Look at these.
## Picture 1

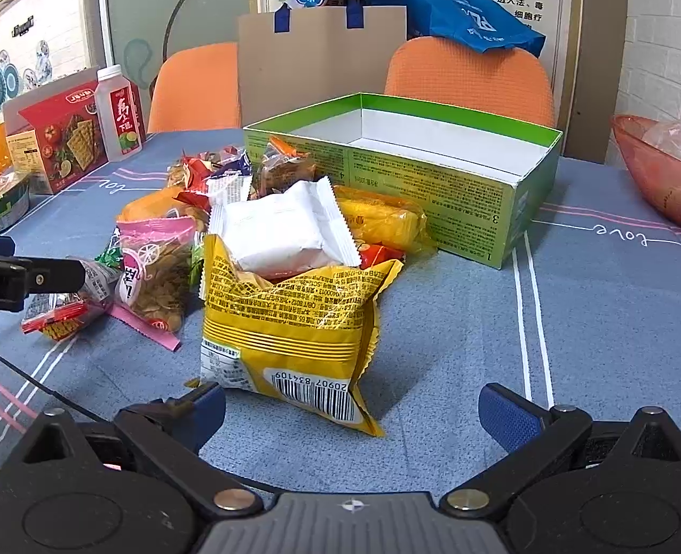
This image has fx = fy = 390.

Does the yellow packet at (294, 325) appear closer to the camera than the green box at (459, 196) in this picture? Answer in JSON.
{"estimate": true}
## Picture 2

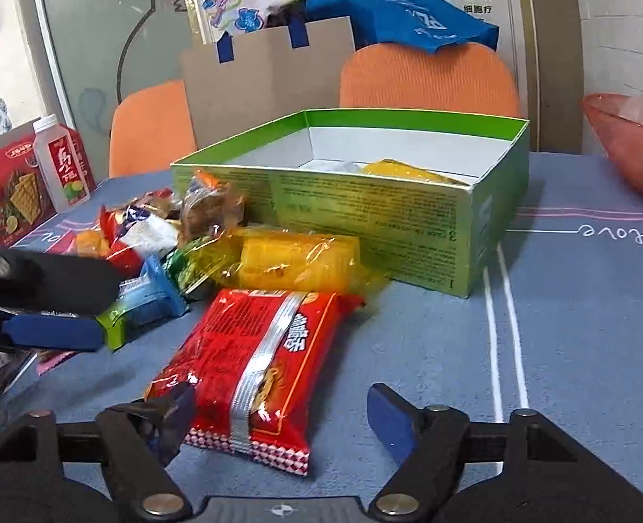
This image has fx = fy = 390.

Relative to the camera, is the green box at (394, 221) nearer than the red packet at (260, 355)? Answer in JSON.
{"estimate": false}
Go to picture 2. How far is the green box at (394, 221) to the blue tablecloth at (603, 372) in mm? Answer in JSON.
{"estimate_mm": 143}
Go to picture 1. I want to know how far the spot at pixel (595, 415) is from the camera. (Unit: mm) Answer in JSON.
{"estimate_mm": 171}
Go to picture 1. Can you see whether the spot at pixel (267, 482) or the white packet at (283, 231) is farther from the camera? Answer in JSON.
{"estimate": "white packet at (283, 231)"}
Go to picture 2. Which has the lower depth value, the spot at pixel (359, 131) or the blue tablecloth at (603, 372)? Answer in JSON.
{"estimate": "blue tablecloth at (603, 372)"}
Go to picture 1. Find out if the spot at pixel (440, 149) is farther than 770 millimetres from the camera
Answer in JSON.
{"estimate": false}
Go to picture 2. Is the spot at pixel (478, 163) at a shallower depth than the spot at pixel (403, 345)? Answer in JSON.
{"estimate": false}
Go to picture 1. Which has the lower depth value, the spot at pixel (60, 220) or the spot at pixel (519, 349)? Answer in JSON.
{"estimate": "spot at pixel (519, 349)"}
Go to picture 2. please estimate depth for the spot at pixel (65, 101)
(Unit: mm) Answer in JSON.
{"estimate_mm": 1255}
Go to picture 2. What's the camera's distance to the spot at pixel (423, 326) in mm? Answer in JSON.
{"estimate_mm": 209}
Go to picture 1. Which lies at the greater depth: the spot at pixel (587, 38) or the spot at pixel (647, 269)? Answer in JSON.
{"estimate": "spot at pixel (587, 38)"}
